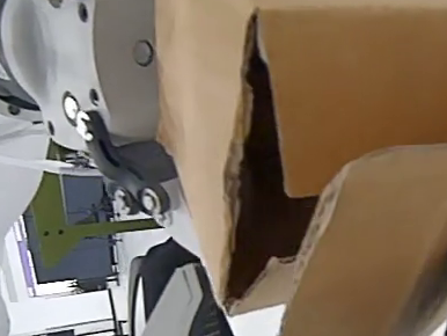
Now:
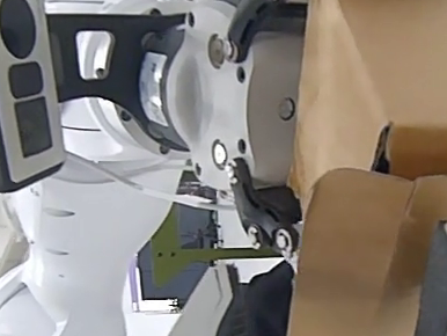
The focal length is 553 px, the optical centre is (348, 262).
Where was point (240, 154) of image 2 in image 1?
[93, 106]
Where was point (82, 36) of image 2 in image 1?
out of view
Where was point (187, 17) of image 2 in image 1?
out of view
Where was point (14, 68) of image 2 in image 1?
out of view
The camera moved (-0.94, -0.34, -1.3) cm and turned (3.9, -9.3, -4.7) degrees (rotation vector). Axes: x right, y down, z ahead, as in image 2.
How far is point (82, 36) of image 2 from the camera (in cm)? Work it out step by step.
In image 1: out of view, so can't triangulate
Depth ~ 22.0 cm
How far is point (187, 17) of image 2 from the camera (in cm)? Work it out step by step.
In image 1: out of view, so can't triangulate
Depth ~ 22.6 cm
